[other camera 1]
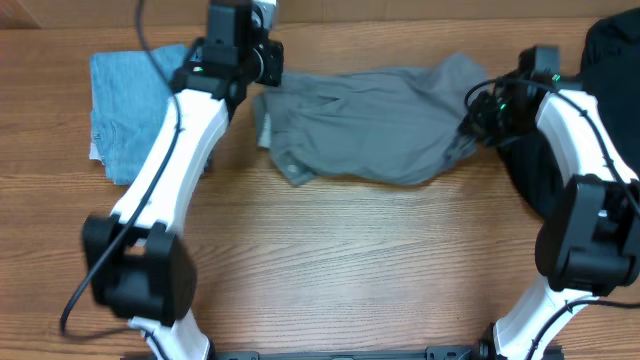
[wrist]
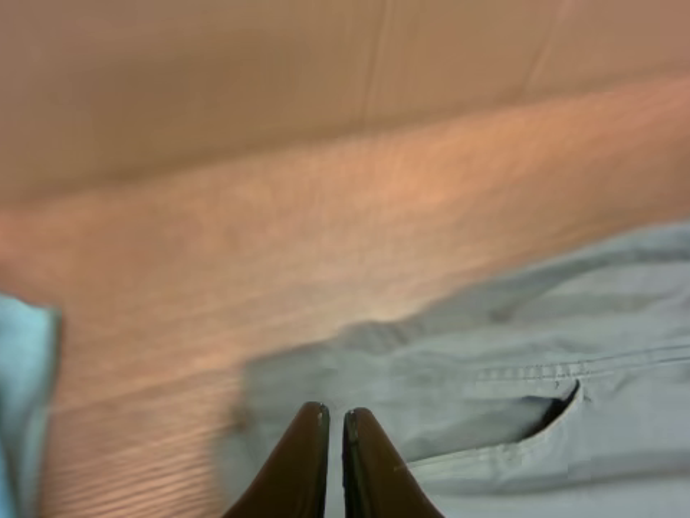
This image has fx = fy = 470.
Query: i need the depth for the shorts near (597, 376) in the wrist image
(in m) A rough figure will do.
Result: 0.32
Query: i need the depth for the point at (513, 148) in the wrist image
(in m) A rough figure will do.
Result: 0.40
